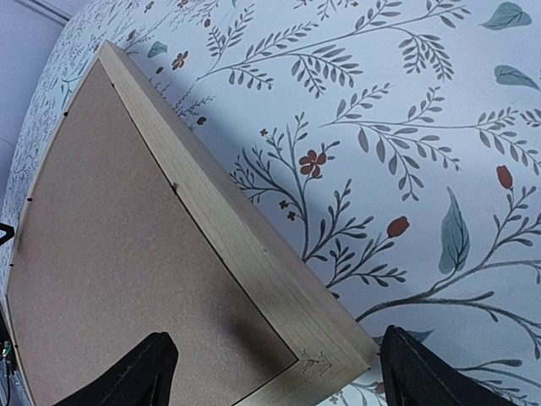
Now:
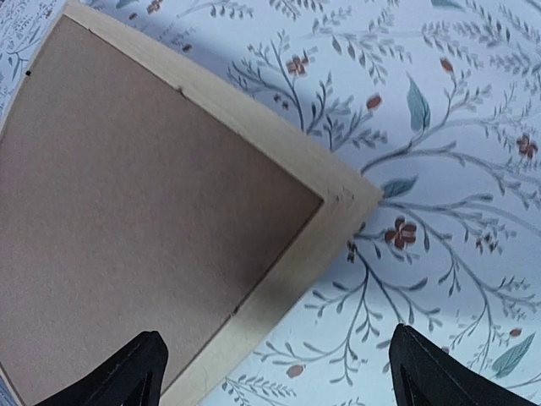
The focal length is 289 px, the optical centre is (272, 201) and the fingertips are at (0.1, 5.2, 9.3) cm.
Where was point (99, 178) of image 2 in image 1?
[104, 253]
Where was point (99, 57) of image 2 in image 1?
[115, 119]
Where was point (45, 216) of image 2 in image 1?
[64, 265]
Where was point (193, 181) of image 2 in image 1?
[175, 294]
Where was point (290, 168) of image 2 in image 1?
[267, 315]
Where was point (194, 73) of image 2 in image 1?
[189, 170]
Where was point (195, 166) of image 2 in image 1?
[178, 279]
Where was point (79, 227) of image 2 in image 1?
[87, 290]
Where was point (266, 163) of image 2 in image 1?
[244, 300]
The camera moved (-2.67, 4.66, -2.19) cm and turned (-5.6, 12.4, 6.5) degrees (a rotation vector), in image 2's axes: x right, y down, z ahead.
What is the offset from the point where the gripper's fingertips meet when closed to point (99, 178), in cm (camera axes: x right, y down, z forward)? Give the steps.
In image 1: (104, 253)
Lens distortion: large, but it has little effect on this depth
Corrected for the turn = (104, 253) rotated by (5.6, -12.4, -6.5) degrees = (18, 256)
Disparity in x = 18 - 99 = -81 px
Pixels from centre = 18 - 272 = -254 px
Depth = (focal length * move right - pixels from centre * move ahead) / disparity = (289 * (-2.67) - (-254) * (-2.19)) / (-81) = (-771.63 - 556.26) / (-81) = -1327.89 / (-81) = 16.4 cm
Right of the camera: about -11.2 cm
Down from the camera: about -1.5 cm
From the fingertips = (right, down, depth) - fingertips = (-11.2, -1.5, 16.4) - (0.1, 5.2, 9.3) = (-11.3, -6.7, 7.1) cm
Between the fingers? no
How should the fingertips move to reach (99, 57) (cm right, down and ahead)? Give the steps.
In image 1: (115, 119)
Lens distortion: too large to triangulate
Estimated depth: about 17.0 cm
Right of the camera: about -12.9 cm
Down from the camera: about -10.7 cm
From the fingertips = (right, down, depth) - fingertips = (-12.9, -10.7, 17.0) - (0.1, 5.2, 9.3) = (-13.0, -15.9, 7.7) cm
Between the fingers? no
